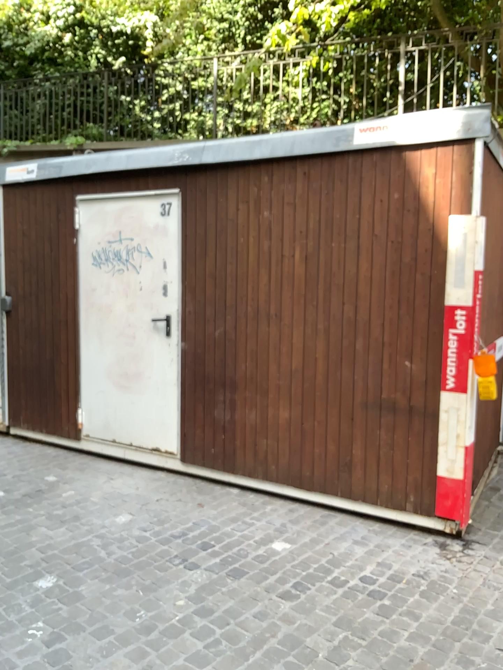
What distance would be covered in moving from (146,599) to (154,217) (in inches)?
106

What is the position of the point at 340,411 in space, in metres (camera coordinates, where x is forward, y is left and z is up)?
(3.63, -0.57, -0.50)

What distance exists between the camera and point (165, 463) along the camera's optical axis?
4395mm

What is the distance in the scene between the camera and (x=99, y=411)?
471 centimetres

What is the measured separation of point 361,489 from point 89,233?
2.95 metres

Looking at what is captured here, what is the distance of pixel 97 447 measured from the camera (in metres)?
4.74

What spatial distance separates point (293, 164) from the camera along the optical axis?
3.66m

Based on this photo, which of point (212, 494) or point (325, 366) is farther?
point (212, 494)

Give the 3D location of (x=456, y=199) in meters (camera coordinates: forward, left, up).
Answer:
(3.17, -1.15, 0.76)

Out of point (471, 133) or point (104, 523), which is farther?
point (104, 523)

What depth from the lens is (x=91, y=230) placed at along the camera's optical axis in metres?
4.63

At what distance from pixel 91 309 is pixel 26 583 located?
2.41 meters

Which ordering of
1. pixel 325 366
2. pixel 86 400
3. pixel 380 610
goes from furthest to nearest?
pixel 86 400 > pixel 325 366 > pixel 380 610

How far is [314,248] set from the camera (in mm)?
3633

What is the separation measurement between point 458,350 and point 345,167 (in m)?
1.31

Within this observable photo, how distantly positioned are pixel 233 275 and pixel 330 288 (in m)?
0.74

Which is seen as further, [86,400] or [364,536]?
[86,400]

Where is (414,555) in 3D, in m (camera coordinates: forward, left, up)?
(3.11, -0.89, -1.23)

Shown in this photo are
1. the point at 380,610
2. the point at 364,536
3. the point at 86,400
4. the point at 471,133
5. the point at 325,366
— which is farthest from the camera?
the point at 86,400

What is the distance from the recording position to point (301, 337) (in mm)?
3730

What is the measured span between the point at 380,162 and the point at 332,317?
985 millimetres

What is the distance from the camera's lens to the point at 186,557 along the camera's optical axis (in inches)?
120

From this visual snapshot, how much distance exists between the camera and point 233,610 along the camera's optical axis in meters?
2.58
